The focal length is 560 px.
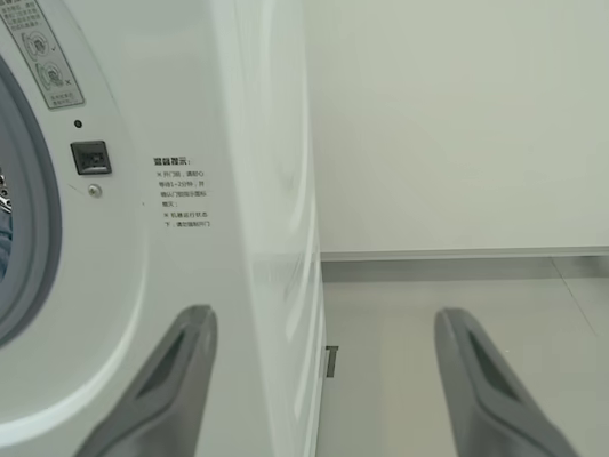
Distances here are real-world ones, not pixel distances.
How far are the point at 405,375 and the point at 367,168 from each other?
1.202ft

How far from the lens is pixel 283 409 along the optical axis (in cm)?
46.9

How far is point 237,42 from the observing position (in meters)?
0.336

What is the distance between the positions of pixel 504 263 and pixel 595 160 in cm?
28.2

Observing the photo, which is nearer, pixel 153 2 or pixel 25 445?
pixel 153 2

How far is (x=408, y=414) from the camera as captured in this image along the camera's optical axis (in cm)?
78.5

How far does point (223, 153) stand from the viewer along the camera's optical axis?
33.2 centimetres

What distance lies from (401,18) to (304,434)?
652mm

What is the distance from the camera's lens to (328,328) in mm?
995

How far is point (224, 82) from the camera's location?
0.320 metres

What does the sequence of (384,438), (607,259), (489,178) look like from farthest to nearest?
(607,259), (489,178), (384,438)

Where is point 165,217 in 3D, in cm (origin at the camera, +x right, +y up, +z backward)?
(-8.6, 0.6, -35.0)

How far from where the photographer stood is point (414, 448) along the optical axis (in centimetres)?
72.6

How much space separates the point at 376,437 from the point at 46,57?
0.620 meters

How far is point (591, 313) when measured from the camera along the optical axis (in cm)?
98.6

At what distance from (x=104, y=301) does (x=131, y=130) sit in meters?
0.138

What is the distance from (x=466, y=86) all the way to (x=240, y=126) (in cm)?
69.7

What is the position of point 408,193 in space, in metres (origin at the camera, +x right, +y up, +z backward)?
(0.189, 0.061, -1.025)

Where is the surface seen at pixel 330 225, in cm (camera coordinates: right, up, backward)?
(5.0, 0.3, -105.3)

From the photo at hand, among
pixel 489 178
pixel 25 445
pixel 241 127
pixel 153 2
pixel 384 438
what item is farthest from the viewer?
pixel 489 178

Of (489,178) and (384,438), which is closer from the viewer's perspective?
(384,438)

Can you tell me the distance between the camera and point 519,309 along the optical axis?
101.4cm

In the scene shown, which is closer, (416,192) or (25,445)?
(25,445)
